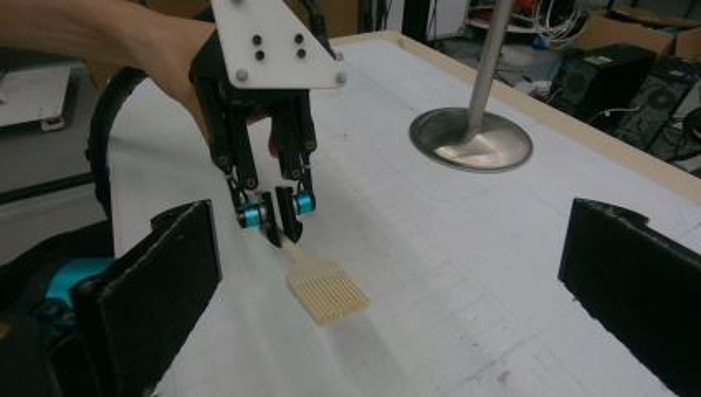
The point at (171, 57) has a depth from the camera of 22.6 cm.
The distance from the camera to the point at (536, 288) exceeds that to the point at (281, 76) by 8.1 cm.
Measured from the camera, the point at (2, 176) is 137.7 cm away.
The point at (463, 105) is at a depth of 50.6 cm.
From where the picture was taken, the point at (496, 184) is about 36.9 cm away.
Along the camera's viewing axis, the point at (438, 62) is 65.6 cm out.
